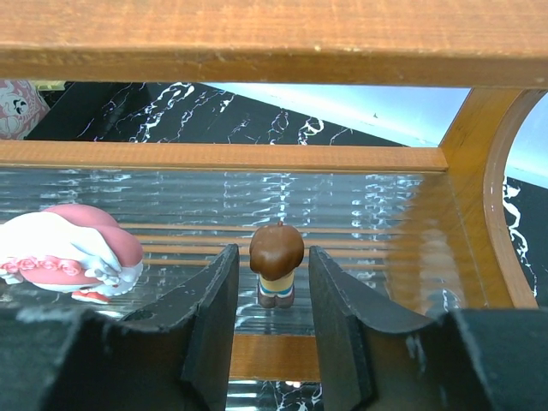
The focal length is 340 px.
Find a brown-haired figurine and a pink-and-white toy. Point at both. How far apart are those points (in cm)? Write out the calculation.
Brown-haired figurine: at (276, 247), depth ≈ 13.5 cm
Pink-and-white toy: at (73, 248), depth ≈ 12.9 cm
Offset in the image plane ≈ 7.9 cm
Depth offset = 13.5 − 12.9 = 0.6 cm
Straight-line distance = √(offset in the image plane² + depth offset²) = √(7.9² + 0.6²) = 7.9 cm
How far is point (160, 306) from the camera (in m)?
0.081
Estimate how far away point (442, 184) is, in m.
0.217
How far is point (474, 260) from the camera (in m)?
0.185
